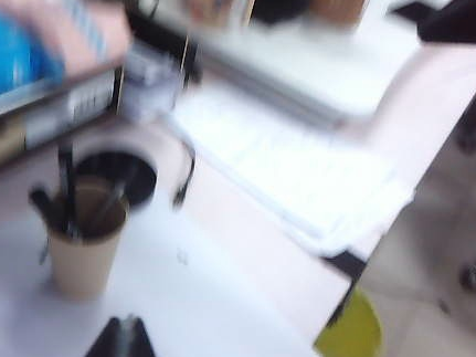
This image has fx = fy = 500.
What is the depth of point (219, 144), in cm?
71.1
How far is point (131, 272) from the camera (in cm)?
51.7
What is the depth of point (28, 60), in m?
0.516
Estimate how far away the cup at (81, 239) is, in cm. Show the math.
Real size ≈ 11.5 cm
Endpoints: (65, 295), (100, 180)
Size in pixels = √((100 − 65)² + (295 − 180)²) = 120 px
Depth = focal length × real size / size in pixels = 500 × 11.5 / 120 = 47.9 cm
